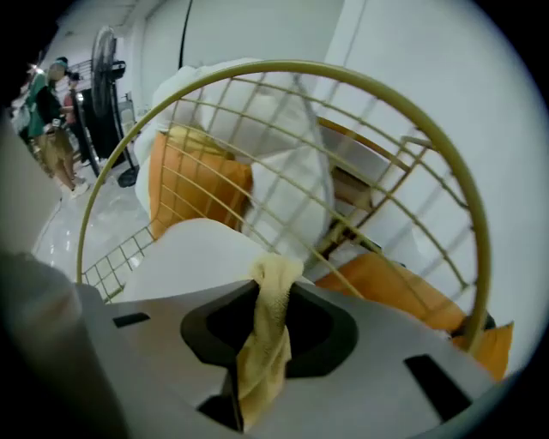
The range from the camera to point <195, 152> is 0.333m.
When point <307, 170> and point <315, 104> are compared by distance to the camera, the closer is point <307, 170>.
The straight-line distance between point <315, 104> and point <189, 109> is 0.651m.
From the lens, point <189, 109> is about 0.246m away.
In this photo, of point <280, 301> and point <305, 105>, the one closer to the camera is point <280, 301>.
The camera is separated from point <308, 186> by 0.252m.
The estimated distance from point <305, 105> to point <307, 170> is 0.128m.
